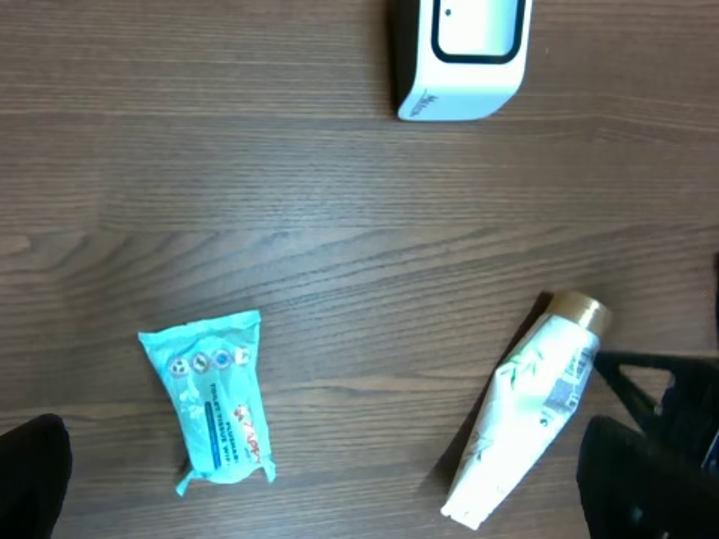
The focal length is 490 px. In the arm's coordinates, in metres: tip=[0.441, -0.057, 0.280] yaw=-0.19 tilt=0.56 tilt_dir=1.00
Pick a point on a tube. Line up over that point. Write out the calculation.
Tube: pixel (539, 381)
Where the gripper would land: (232, 337)
Offset right in the picture ≈ 0.243 m
Offset up in the picture ≈ -0.035 m
Picture right, in the arm's axes = (cos(yaw), sin(yaw)) = (cos(-0.19), sin(-0.19)) = (0.982, -0.189)
Picture up, in the arm's axes = (-sin(yaw), cos(yaw)) = (0.189, 0.982)
Move = offset right * picture right + offset up * picture up = 0.243 * (0.982, -0.189) + (-0.035) * (0.189, 0.982) = (0.232, -0.080) m
New position = tip + move = (0.441, -0.057) + (0.232, -0.080) = (0.673, -0.137) m
Distance to move = sqrt(0.232^2 + (-0.080)^2) = 0.245 m
Lined up before the move (within 0.02 m)? 0.245 >= 0.02, so no
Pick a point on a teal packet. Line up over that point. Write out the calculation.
Teal packet: pixel (202, 352)
Where the gripper would land: (232, 337)
Offset right in the picture ≈ -0.020 m
Offset up in the picture ≈ -0.011 m
Picture right, in the arm's axes = (cos(yaw), sin(yaw)) = (cos(-0.19), sin(-0.19)) = (0.982, -0.189)
Picture up, in the arm's axes = (-sin(yaw), cos(yaw)) = (0.189, 0.982)
Move = offset right * picture right + offset up * picture up = -0.020 * (0.982, -0.189) + (-0.011) * (0.189, 0.982) = (-0.022, -0.007) m
New position = tip + move = (0.441, -0.057) + (-0.022, -0.007) = (0.419, -0.064) m
Distance to move = sqrt((-0.022)^2 + (-0.007)^2) = 0.023 m
Lined up before the move (within 0.02 m)? 0.023 >= 0.02, so no
